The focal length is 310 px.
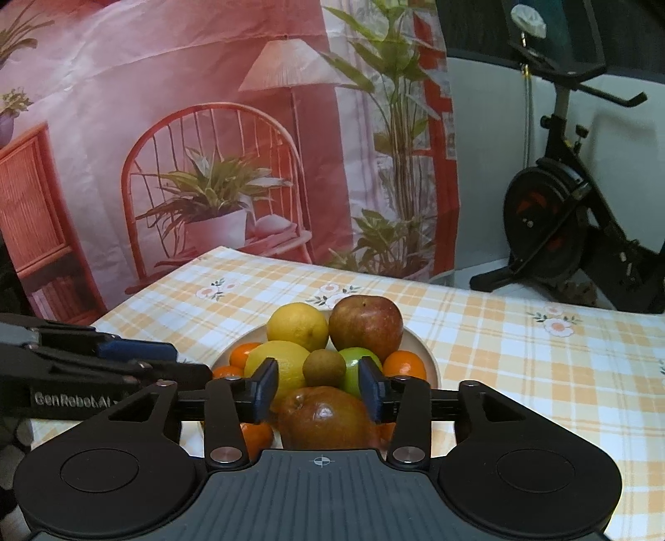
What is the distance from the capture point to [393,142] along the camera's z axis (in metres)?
0.736

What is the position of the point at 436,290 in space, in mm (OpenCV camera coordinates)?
(154, -1, 383)

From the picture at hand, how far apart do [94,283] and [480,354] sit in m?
0.743

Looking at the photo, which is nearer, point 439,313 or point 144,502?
point 144,502

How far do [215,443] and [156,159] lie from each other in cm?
65.1

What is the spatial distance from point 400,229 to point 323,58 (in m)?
0.509

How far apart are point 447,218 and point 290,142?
1.772ft

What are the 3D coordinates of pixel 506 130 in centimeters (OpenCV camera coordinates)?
(87.1, -74.2, 110.5)

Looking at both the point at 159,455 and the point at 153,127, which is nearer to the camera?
the point at 159,455

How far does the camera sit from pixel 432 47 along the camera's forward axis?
0.639 m

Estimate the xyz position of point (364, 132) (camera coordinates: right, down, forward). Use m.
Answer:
(0.116, -0.395, 0.698)

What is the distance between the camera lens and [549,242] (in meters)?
0.968

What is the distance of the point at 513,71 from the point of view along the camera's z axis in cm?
96.9

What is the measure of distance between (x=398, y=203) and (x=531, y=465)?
838mm

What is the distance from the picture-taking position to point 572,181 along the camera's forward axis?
76.3cm

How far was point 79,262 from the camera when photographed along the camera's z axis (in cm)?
54.5

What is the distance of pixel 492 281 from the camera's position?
121.0 cm

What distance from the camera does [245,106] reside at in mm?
567

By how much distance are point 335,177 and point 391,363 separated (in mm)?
594

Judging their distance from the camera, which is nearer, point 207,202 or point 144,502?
point 144,502

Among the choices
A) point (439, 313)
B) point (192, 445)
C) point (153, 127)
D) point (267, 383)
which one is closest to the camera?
point (267, 383)

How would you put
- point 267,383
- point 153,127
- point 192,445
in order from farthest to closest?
point 153,127, point 192,445, point 267,383

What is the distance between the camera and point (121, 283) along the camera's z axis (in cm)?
61.4
